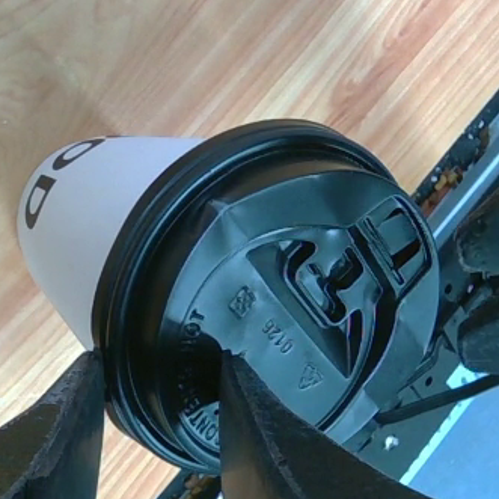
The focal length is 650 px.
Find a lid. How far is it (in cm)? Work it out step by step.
Location: (276, 260)
Opposite edges: (100, 329), (435, 250)
Span in the image = sqrt((435 - 100)**2 + (329 - 250)**2) = 344 px
Real span ~ 8.4 cm
Depth = focal length * real span / span in the image = 650 * 8.4 / 344 = 15.9 cm
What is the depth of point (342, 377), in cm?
16.5
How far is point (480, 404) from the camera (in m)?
0.434
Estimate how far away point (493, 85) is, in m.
0.346
